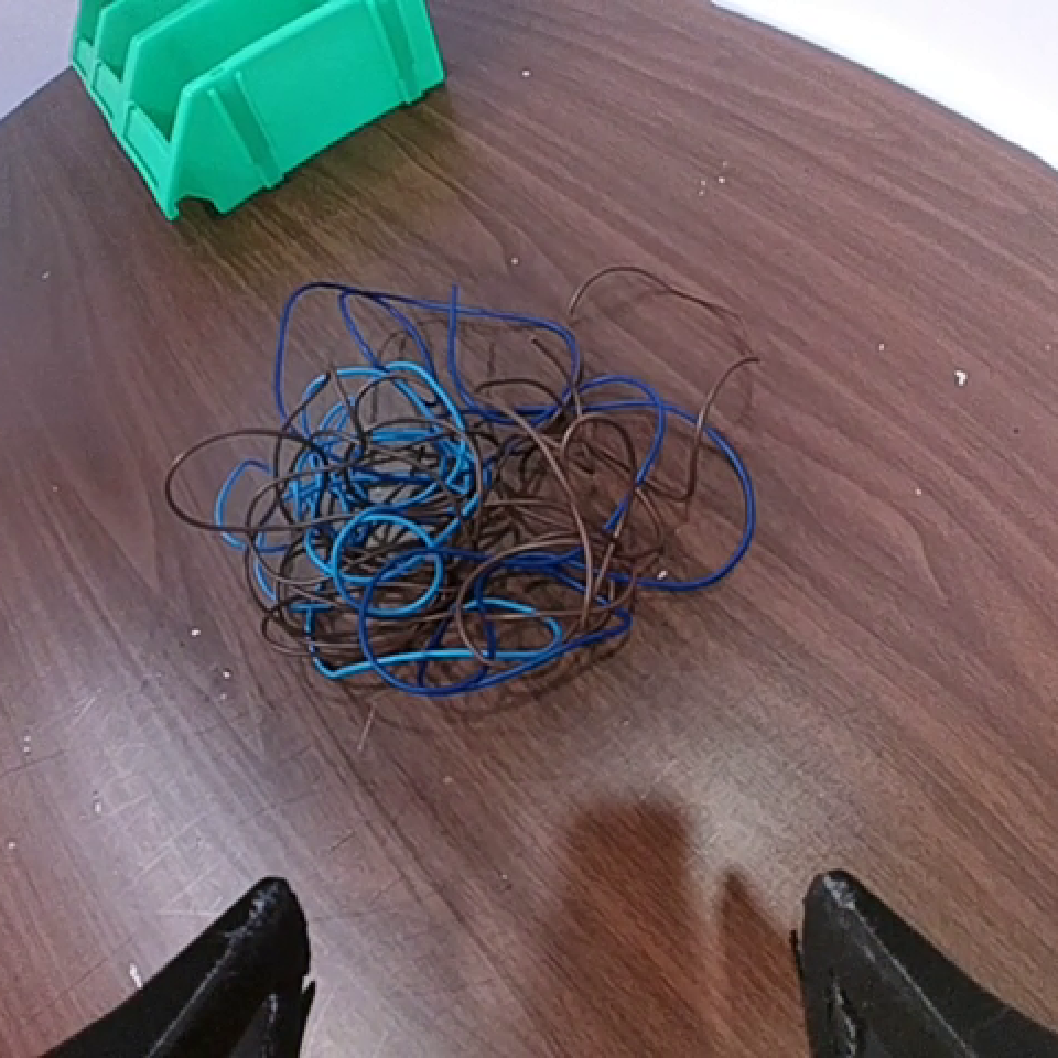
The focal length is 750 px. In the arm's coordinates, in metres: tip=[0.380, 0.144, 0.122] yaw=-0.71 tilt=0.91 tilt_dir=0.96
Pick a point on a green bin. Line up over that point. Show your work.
Green bin: at (219, 93)
Going straight down, the gripper lands at: (607, 905)
Gap right in the picture ≈ -0.155 m
Gap up in the picture ≈ 0.317 m
Picture right, in the arm's axes = (cos(yaw), sin(yaw)) = (cos(-0.71), sin(-0.71)) = (0.758, -0.652)
Picture up, in the arm's axes = (-sin(yaw), cos(yaw)) = (0.652, 0.758)
Move = gap right × picture right + gap up × picture up = -0.155 × (0.758, -0.652) + 0.317 × (0.652, 0.758) = (0.089, 0.341) m
Target = tip + move = (0.380, 0.144) + (0.089, 0.341) = (0.469, 0.485) m
Distance to move = √(0.089² + 0.341²) = 0.352 m
Lined up before the move (within 0.02 m)? 0.352 ≥ 0.02, so no
